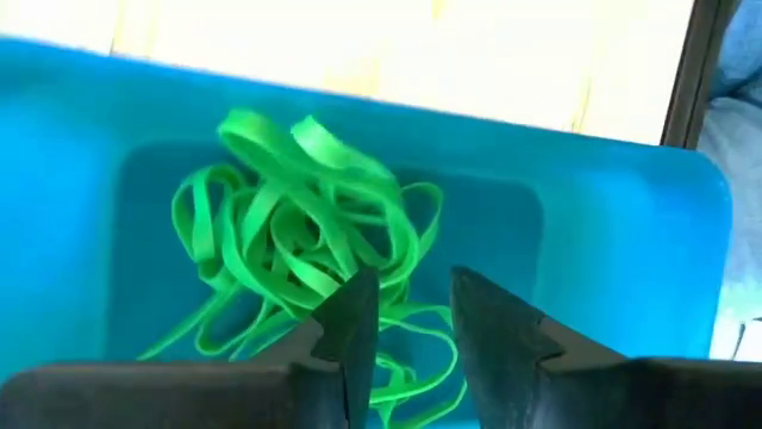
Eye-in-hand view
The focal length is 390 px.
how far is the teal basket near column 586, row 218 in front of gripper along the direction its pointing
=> 1.8 inches.
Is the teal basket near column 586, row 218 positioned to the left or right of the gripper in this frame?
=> Right.
